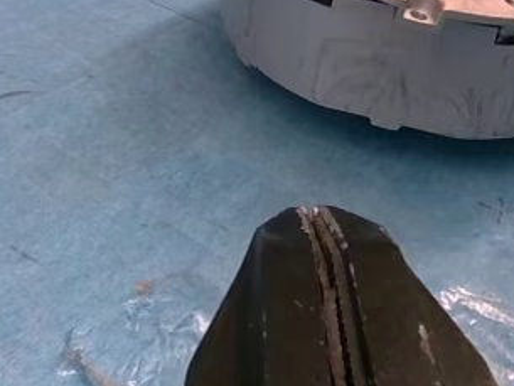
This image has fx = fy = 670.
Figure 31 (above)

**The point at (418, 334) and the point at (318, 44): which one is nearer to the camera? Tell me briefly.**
That would be the point at (418, 334).

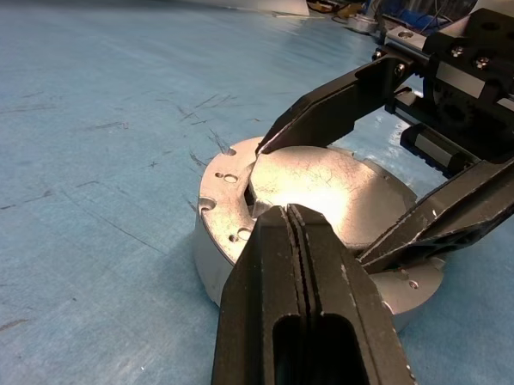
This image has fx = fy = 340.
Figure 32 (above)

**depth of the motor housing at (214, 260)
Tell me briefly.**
The depth is 10.8 cm.

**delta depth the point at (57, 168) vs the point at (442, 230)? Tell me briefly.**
Looks like 6.7 cm.

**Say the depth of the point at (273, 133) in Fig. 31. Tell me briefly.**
The camera is 14.2 cm from the point at (273, 133) in Fig. 31.

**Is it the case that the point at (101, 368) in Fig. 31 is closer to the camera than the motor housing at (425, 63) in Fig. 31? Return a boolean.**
true

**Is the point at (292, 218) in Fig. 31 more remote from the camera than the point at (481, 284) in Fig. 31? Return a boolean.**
false

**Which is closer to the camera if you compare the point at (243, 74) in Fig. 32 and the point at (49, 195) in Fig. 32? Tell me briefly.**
The closer one is the point at (49, 195) in Fig. 32.

